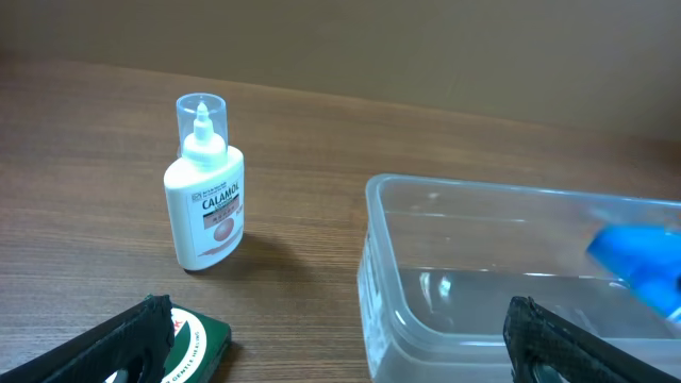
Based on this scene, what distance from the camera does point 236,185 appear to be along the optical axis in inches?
10.08

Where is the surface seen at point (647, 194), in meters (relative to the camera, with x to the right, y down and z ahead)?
(0.451, 0.003, 0.503)

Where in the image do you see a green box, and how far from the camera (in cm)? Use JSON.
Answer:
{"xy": [197, 340], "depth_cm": 21.1}

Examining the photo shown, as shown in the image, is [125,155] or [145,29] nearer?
[125,155]

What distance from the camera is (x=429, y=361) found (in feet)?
0.536

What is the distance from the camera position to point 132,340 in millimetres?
77

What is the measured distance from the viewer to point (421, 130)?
54.5cm

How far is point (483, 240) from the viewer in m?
0.297

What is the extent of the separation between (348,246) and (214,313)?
0.430ft

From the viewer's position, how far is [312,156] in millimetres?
437

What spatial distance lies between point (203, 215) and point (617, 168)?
0.630m

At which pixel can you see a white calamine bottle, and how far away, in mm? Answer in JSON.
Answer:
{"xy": [205, 192], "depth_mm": 233}

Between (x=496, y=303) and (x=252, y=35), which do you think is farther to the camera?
(x=252, y=35)

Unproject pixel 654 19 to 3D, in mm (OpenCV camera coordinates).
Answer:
(494, -271, 539)

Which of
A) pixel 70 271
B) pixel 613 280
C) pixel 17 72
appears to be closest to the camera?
pixel 70 271

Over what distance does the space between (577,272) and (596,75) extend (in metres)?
0.431

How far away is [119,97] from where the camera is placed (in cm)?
47.5

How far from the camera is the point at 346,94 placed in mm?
594

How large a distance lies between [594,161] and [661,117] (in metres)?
0.231
